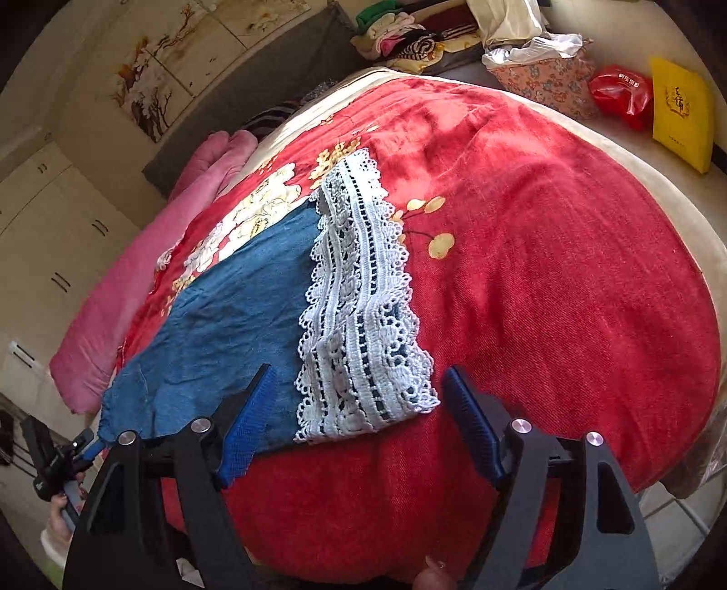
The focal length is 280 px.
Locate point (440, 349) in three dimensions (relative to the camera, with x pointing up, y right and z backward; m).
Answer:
(-0.022, 0.035, -0.118)

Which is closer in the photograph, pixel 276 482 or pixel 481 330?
pixel 481 330

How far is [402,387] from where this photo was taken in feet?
0.333

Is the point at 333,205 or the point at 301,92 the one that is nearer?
the point at 333,205

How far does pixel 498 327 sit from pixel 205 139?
95.43 inches

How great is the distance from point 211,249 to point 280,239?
0.251 m

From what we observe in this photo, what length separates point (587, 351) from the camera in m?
0.079

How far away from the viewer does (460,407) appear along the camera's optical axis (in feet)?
0.286

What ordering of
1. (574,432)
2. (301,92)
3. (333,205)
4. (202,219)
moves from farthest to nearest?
1. (301,92)
2. (202,219)
3. (333,205)
4. (574,432)

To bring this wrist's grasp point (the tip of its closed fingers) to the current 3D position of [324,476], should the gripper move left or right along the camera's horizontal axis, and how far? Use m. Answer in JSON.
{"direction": "left", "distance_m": 0.020}

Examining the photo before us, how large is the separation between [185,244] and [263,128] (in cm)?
119.3

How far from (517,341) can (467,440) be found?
0.045 metres

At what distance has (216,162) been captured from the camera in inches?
40.12

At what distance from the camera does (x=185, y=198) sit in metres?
0.848

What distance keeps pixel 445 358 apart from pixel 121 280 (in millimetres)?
976

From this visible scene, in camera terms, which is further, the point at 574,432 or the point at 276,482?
the point at 276,482

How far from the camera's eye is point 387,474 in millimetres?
103

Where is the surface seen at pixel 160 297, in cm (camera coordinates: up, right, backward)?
(0.1, -40.9, -46.1)

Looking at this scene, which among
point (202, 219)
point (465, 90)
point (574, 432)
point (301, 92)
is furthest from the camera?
point (301, 92)

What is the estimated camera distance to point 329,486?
11.6 cm

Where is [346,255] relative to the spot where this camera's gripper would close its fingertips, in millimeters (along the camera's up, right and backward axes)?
(63, -10, -41)

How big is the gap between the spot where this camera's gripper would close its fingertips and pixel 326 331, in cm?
3.1

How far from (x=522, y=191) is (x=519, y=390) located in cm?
11.0

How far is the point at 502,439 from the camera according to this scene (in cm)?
6.5

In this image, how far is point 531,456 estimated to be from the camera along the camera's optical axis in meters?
0.054

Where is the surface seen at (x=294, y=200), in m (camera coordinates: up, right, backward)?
(0.122, -0.083, -0.326)

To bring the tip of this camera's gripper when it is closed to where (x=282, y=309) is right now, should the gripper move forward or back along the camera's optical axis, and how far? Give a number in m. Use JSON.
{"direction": "forward", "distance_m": 0.056}
